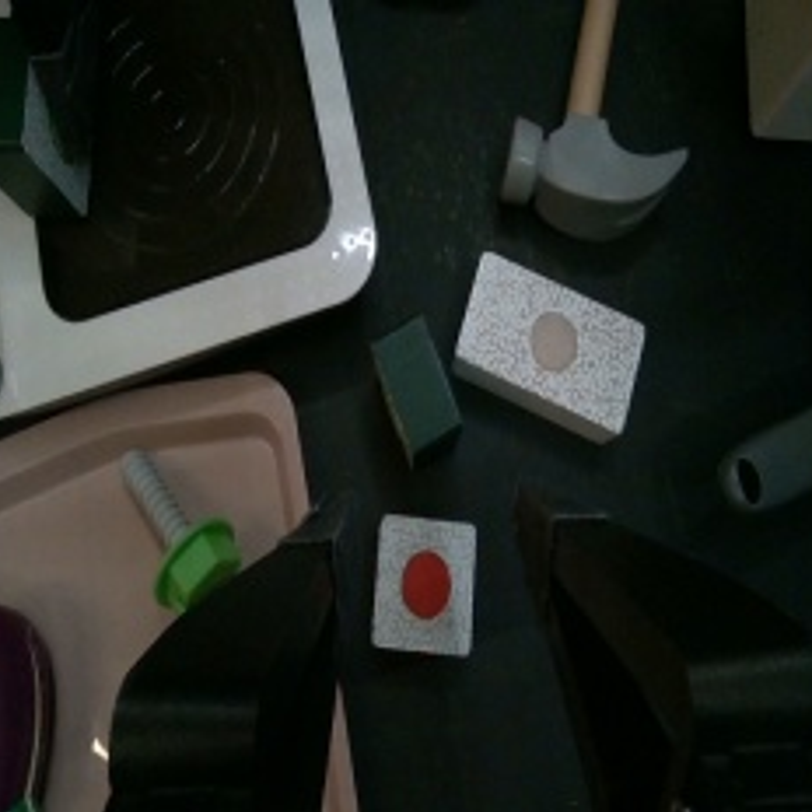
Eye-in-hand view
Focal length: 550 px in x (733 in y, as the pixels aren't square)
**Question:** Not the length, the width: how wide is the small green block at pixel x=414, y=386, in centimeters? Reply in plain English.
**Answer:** To grasp the small green block at pixel x=414, y=386, the gripper must open about 2.1 centimeters.

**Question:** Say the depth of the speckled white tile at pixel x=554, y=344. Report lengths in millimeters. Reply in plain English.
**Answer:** Relative to the camera, the speckled white tile at pixel x=554, y=344 sits at a depth of 204 millimeters.

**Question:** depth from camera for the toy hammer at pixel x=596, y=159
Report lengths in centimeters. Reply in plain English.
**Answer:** The toy hammer at pixel x=596, y=159 has a depth from the camera of 21.1 centimeters.

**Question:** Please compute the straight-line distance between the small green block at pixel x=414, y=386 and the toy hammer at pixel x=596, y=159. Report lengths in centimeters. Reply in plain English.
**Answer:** Between the small green block at pixel x=414, y=386 and the toy hammer at pixel x=596, y=159, the distance is 10.0 centimeters.

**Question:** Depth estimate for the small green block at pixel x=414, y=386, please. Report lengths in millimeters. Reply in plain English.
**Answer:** The small green block at pixel x=414, y=386 has a depth from the camera of 191 millimeters.

